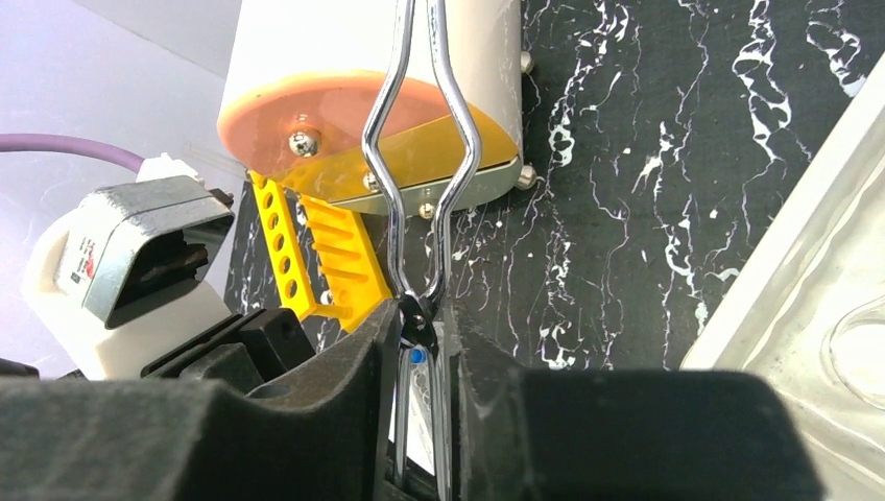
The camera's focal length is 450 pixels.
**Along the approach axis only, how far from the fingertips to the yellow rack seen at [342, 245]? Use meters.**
0.290

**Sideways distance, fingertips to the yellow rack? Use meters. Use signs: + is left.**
+0.113

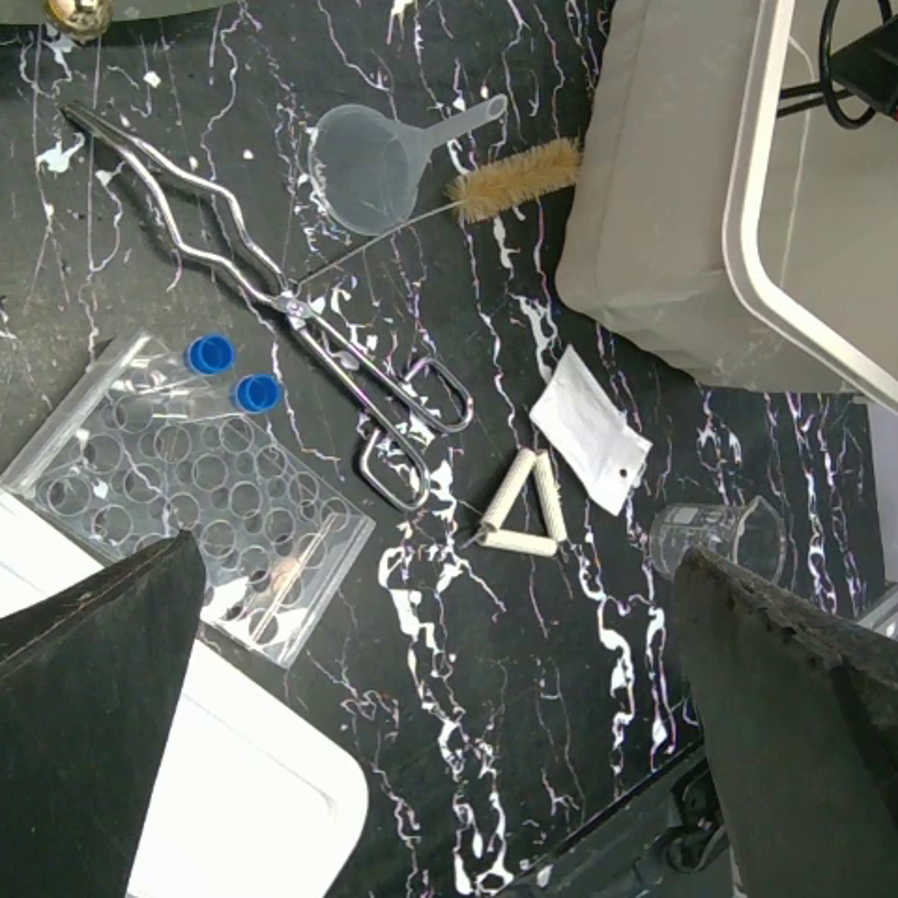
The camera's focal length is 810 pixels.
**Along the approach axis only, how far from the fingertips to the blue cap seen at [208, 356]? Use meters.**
0.118

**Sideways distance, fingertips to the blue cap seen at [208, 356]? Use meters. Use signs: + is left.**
+0.077

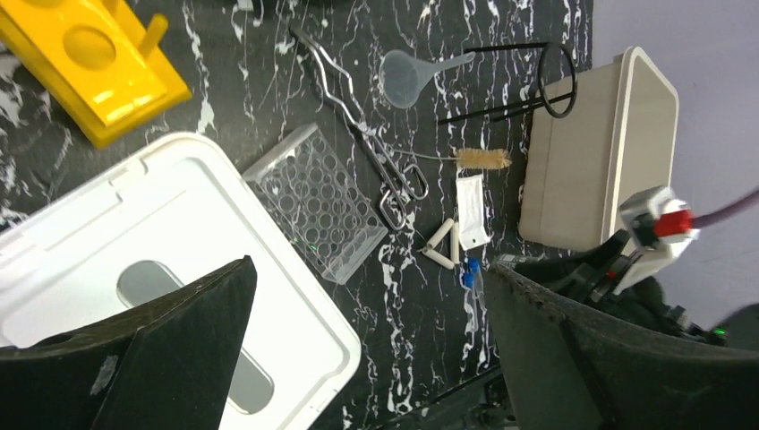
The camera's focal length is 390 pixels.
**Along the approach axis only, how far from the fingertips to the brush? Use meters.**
0.295

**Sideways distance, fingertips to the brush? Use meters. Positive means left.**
-0.131

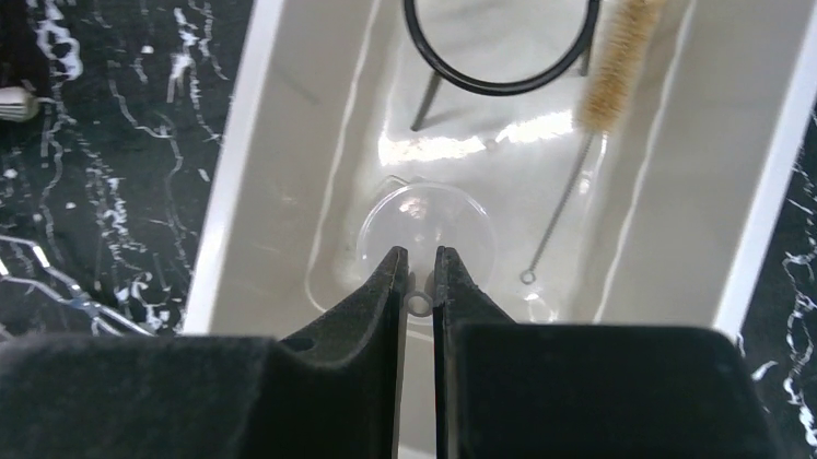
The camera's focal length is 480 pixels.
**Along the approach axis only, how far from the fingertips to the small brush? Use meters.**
0.165

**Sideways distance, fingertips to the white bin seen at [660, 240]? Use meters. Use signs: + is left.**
-0.119

